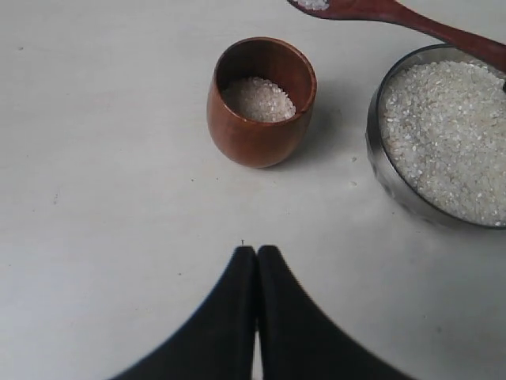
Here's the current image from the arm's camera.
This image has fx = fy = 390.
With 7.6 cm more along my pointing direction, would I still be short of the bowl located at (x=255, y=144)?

yep

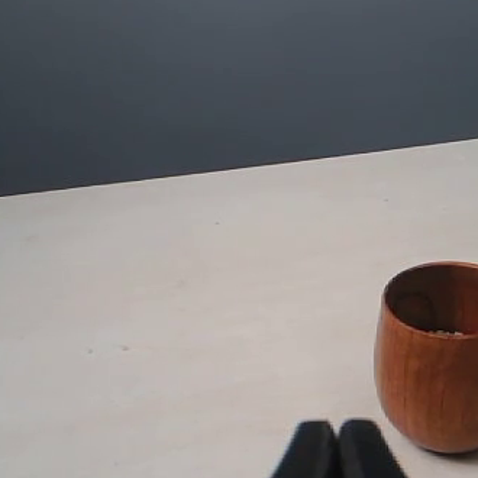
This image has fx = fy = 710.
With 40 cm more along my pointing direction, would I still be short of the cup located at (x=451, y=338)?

nope

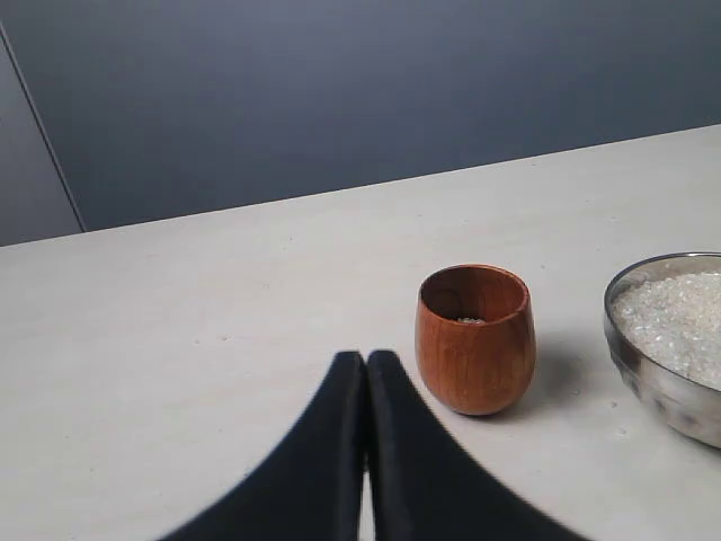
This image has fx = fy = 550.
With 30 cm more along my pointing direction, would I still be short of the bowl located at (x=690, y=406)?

nope

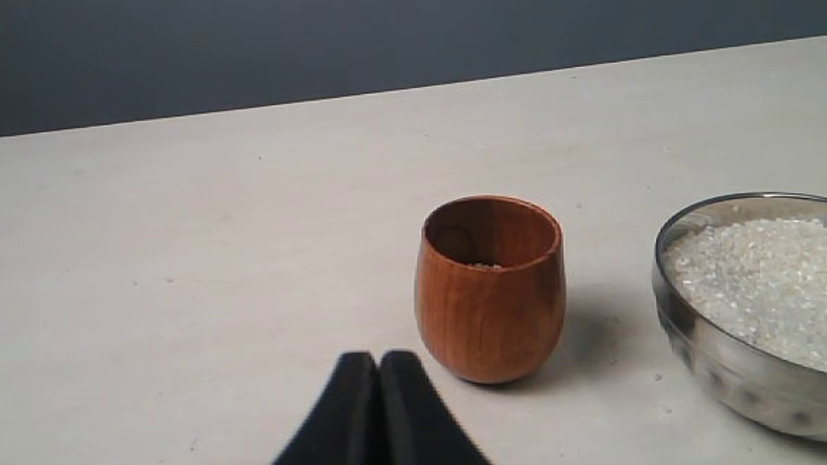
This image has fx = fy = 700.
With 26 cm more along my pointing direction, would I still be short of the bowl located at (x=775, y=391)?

nope

